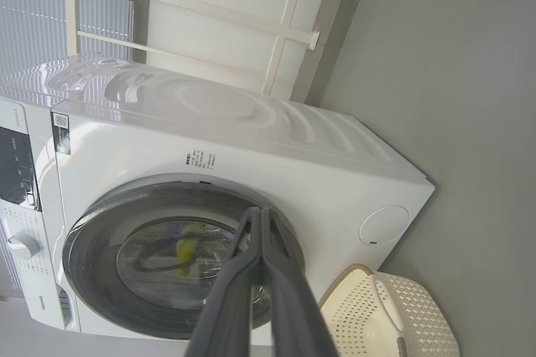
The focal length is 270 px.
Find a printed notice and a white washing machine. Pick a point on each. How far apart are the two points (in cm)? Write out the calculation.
Printed notice: at (199, 158), depth ≈ 44.1 cm
White washing machine: at (135, 150), depth ≈ 42.4 cm
Offset in the image plane ≈ 9.8 cm
Depth offset = 44.1 − 42.4 = 1.7 cm
Total distance = √(offset in the image plane² + depth offset²) = √(9.8² + 1.7²) = 9.9 cm
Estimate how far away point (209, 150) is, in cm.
43.5
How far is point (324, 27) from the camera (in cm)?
101.7
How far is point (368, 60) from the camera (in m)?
0.878
